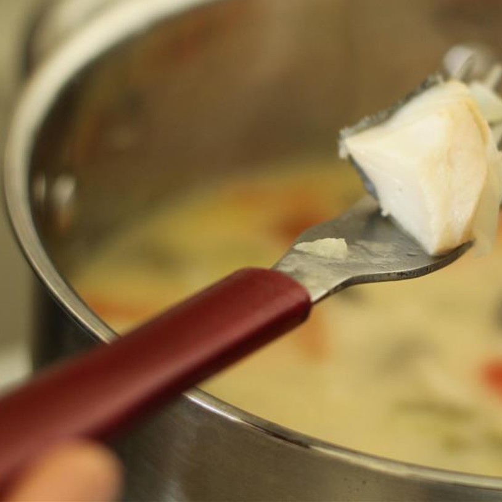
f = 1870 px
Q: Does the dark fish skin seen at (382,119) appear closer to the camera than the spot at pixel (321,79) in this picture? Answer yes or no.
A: Yes
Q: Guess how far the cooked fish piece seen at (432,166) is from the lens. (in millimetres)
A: 404mm
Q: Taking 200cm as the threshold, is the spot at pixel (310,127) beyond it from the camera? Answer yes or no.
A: No
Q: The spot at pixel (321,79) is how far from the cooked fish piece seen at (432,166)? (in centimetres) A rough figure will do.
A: 20cm
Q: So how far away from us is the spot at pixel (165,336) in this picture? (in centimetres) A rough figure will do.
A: 35cm
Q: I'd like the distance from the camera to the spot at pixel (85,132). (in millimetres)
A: 520mm
